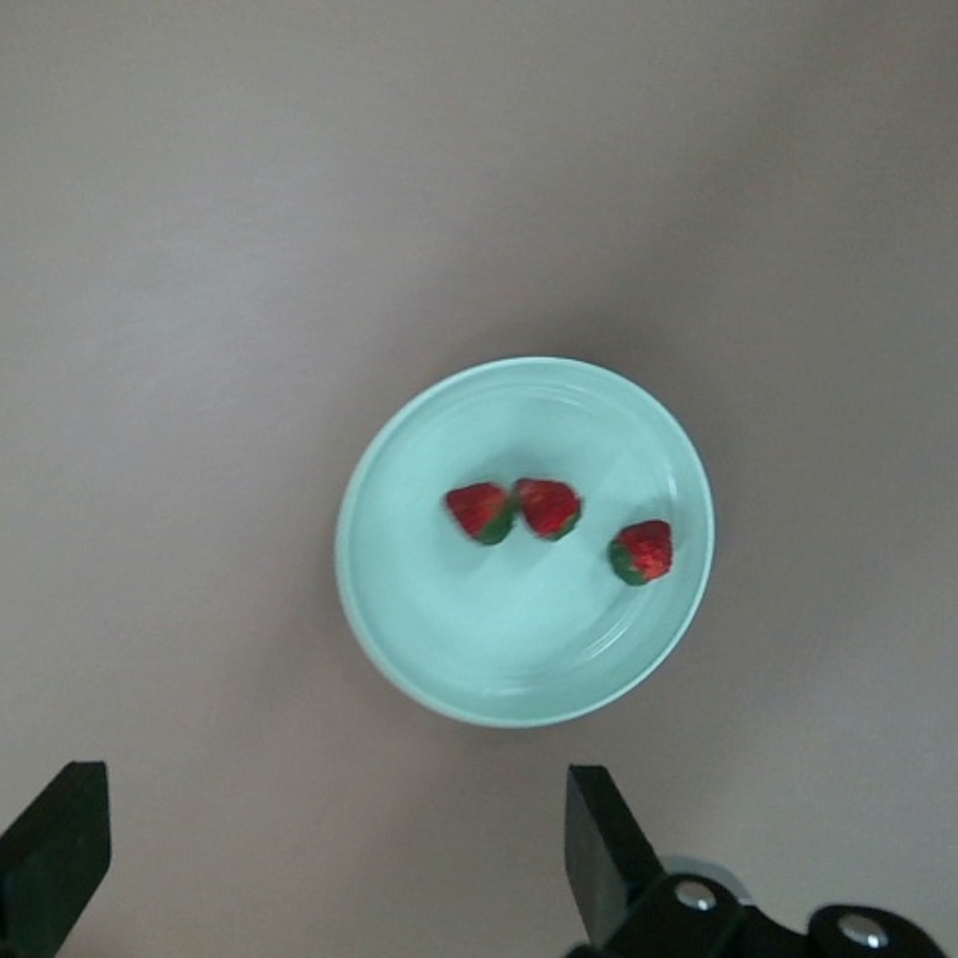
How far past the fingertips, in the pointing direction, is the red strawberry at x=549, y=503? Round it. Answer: about 9 inches
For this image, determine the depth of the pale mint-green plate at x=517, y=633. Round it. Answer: about 17 inches
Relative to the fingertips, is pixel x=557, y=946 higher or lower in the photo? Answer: lower
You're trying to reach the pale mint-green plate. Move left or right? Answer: right
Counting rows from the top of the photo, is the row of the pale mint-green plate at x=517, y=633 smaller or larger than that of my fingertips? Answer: smaller
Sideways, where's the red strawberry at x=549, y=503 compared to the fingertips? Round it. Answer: right: 4 inches
